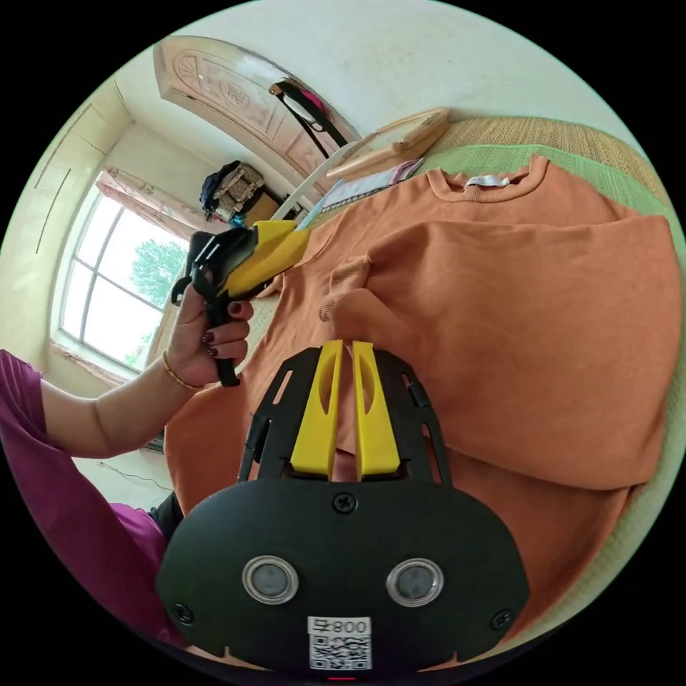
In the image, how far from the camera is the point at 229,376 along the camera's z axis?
0.641 feet

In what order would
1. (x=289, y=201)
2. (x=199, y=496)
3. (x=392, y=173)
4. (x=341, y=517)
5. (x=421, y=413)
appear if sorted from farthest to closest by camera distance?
1. (x=289, y=201)
2. (x=392, y=173)
3. (x=199, y=496)
4. (x=421, y=413)
5. (x=341, y=517)

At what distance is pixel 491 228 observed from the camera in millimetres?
151

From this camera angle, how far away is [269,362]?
1.115 ft

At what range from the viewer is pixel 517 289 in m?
0.121

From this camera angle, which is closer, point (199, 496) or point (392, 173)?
point (199, 496)

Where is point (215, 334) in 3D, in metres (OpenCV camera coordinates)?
(-0.123, -0.012, 0.167)

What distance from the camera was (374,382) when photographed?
9.0 centimetres

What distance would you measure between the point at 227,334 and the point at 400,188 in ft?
1.190

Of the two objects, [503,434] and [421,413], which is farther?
[503,434]

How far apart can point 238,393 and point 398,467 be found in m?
0.355

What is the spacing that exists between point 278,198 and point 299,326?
2125 millimetres

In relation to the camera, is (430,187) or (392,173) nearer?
(430,187)

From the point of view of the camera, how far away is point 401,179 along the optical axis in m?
0.309

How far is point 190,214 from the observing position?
162.2 cm

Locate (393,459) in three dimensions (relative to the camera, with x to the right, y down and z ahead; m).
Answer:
(0.016, 0.038, 0.061)

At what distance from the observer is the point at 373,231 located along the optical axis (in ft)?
0.974

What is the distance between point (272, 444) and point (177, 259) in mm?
3065

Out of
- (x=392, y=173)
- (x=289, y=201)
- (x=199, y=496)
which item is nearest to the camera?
(x=199, y=496)

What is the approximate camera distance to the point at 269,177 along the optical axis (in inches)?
53.11

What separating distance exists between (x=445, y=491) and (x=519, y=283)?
163 mm

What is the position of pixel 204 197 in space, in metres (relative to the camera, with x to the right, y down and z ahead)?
(-1.245, -1.313, 1.201)

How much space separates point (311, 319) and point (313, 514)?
0.281 meters
